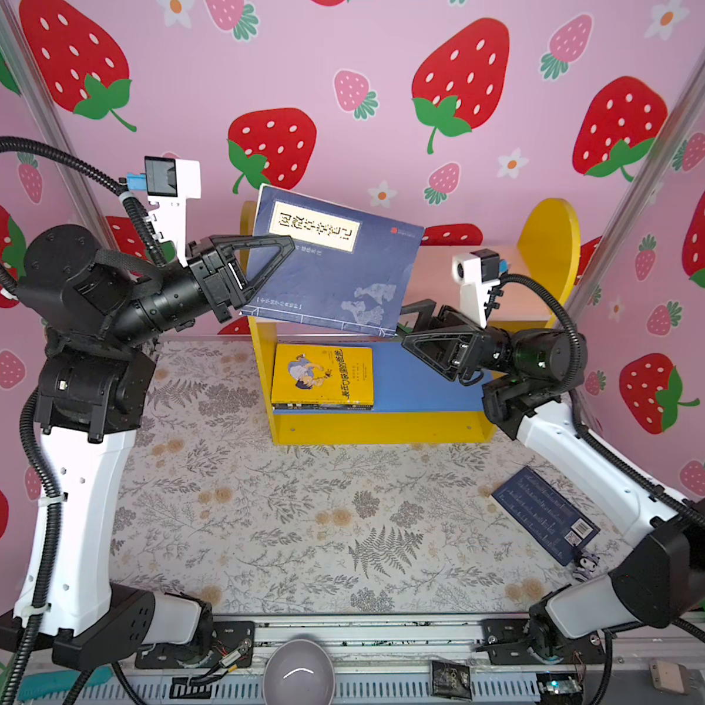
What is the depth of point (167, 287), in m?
0.403
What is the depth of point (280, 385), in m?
0.897
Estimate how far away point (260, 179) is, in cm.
93.1
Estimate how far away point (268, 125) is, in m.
0.856
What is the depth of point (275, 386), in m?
0.895
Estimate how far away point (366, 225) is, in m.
0.453
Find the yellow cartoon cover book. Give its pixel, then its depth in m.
(306, 378), 0.908 m
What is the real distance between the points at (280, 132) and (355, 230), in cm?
54.9
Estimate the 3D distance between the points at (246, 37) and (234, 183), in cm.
26.4
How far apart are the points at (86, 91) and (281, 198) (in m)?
0.675
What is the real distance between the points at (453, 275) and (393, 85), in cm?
51.1
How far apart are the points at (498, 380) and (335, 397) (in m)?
0.368
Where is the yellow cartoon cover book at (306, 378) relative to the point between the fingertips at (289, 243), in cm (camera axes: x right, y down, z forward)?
-1.1, 13.7, 46.8
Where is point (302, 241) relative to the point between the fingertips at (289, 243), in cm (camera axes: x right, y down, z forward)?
1.3, -0.2, 0.0
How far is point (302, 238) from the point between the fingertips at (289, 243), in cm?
1.5
